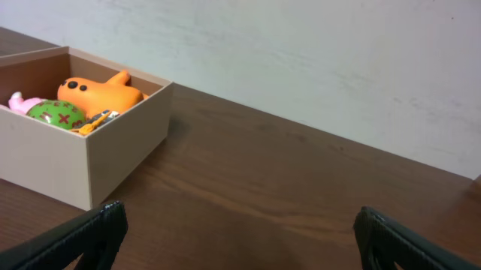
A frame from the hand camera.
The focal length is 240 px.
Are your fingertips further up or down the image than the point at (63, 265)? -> up
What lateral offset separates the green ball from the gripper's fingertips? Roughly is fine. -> left 0.21 m
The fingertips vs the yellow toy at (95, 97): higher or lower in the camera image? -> lower
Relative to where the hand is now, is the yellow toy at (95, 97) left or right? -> left
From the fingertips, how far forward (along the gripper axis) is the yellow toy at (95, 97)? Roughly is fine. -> 0.25 m
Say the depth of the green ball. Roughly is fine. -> 0.27 m
